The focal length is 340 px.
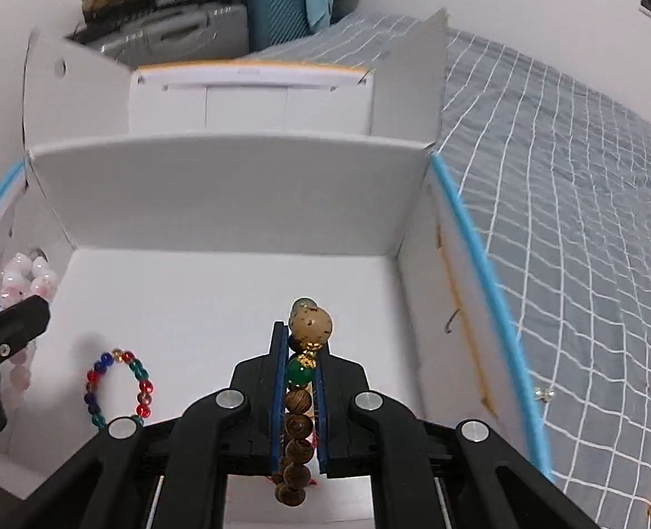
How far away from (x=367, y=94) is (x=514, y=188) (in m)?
0.25

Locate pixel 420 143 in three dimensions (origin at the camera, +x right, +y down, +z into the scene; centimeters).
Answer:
(7.0, -8.7, 23.2)

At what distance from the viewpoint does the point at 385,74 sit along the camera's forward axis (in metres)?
0.36

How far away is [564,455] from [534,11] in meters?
1.14

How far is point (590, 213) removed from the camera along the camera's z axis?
0.43 metres

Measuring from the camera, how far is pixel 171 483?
0.05 metres

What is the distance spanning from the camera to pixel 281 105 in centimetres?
41.7

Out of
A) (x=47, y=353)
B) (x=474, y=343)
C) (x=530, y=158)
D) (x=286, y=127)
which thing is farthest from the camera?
(x=530, y=158)

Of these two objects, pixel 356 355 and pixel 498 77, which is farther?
pixel 498 77

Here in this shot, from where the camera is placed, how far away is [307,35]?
0.92 m

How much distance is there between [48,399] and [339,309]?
25.5cm

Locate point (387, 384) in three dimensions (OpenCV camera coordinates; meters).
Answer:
(0.046, 0.088, 0.239)

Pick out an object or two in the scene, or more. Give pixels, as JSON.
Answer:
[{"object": "multicoloured glass bead bracelet", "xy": [120, 389]}, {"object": "grey checked cover", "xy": [598, 232]}, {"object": "brown wooden bead bracelet", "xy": [296, 422]}]

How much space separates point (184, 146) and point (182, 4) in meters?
0.73

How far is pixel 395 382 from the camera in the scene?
0.788 ft

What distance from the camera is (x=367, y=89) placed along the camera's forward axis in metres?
0.42

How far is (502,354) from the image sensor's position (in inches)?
5.54

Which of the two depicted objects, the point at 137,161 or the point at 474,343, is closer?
the point at 474,343
